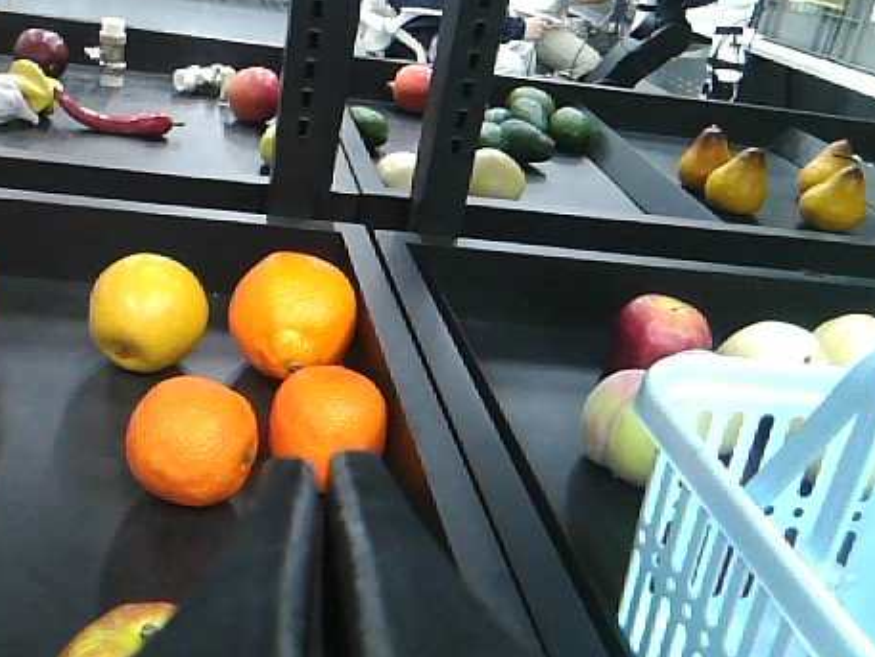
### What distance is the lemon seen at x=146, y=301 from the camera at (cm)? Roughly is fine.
Its depth is about 64 centimetres.

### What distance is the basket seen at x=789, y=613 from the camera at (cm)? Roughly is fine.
Its depth is about 32 centimetres.

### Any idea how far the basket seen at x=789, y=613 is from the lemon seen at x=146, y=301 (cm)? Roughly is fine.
They're about 43 centimetres apart.

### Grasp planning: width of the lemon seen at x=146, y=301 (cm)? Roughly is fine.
roughly 8 centimetres

